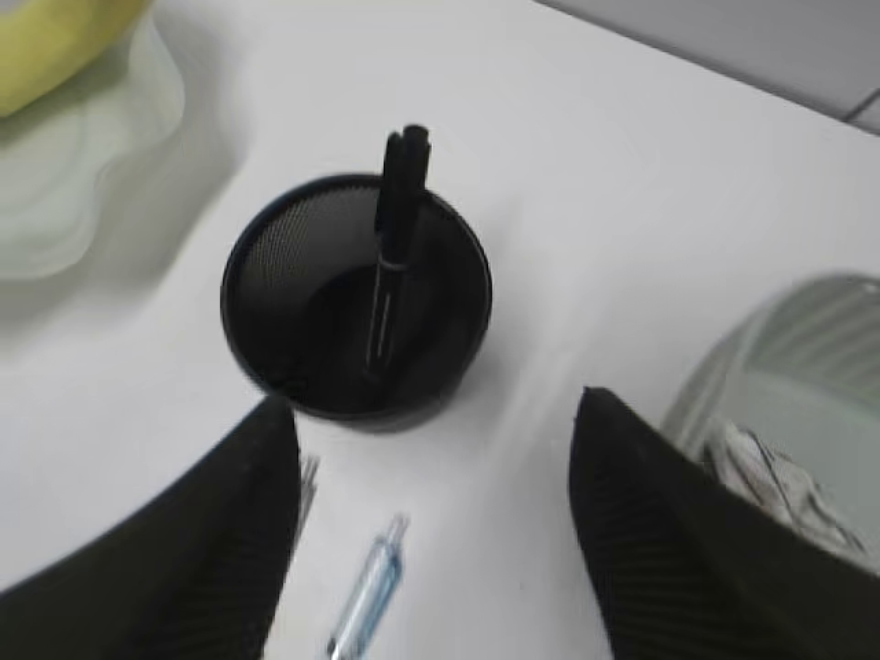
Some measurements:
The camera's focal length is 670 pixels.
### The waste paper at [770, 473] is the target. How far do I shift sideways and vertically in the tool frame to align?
right: 131 millimetres, down: 95 millimetres

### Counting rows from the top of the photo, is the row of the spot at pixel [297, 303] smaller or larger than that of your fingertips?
smaller

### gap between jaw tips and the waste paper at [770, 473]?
196 millimetres

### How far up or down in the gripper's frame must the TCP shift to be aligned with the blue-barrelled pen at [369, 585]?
down: 147 millimetres

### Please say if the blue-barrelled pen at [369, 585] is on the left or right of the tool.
left

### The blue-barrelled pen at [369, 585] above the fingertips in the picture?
no

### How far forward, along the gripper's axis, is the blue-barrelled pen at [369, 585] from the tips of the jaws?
108 millimetres

